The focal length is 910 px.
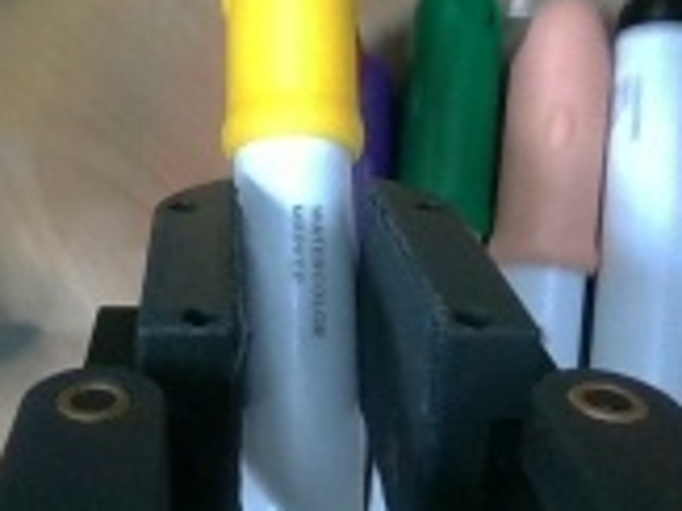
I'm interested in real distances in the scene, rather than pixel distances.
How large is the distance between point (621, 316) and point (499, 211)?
26 mm

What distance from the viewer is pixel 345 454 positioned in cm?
9.5

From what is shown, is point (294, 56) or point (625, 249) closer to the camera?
point (294, 56)

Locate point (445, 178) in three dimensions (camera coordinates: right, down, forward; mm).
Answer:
(17, -13, 160)

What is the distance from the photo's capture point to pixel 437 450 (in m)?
0.08

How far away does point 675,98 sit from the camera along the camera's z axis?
0.509 feet

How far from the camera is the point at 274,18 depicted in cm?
11.9

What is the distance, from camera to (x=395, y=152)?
17.3 centimetres

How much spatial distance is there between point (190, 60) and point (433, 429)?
0.448 ft

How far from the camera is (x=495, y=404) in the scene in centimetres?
8.0

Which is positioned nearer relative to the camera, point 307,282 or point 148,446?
point 148,446

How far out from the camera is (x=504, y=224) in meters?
0.16

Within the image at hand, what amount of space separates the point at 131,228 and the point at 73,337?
0.089 feet

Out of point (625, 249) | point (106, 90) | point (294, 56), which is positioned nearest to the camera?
point (294, 56)

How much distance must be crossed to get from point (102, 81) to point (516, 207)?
9.9 centimetres

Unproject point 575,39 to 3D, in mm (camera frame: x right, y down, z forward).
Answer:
(39, -36, 158)

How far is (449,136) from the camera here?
161 mm

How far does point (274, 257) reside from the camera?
0.10 meters

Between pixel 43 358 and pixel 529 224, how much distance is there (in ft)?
0.35

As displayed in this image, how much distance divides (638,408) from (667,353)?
3.06 inches

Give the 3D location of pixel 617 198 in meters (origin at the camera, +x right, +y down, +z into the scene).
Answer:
(0.044, -0.009, 0.154)

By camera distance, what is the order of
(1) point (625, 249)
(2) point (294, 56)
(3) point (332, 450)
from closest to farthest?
(3) point (332, 450) < (2) point (294, 56) < (1) point (625, 249)

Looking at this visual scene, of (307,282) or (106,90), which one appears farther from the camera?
(106,90)
